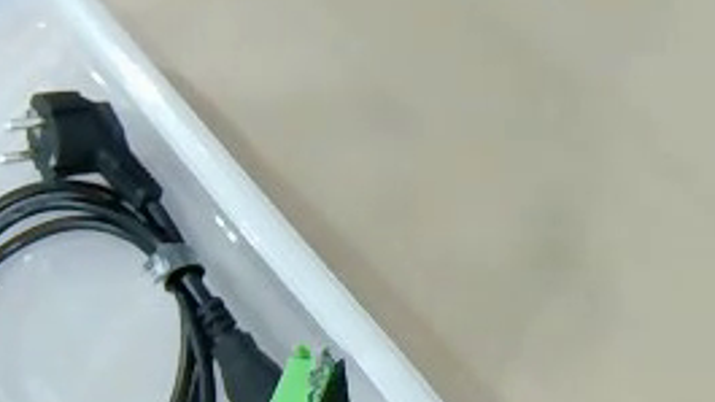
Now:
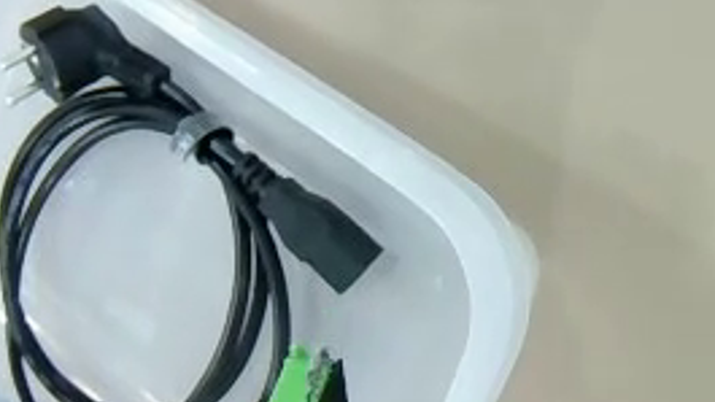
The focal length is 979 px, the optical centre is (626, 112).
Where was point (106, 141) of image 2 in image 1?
[77, 232]
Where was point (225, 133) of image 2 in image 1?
[198, 271]
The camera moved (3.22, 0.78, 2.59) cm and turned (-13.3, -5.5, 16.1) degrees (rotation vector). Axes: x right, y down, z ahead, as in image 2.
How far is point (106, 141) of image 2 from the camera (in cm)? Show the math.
Same point in image 1: (77, 232)
Lens distortion: too large to triangulate
Depth by eye ≈ 38.2 cm
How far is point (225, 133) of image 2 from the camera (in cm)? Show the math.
Same point in image 1: (198, 271)
Lens distortion: too large to triangulate
Depth by eye ≈ 34.8 cm
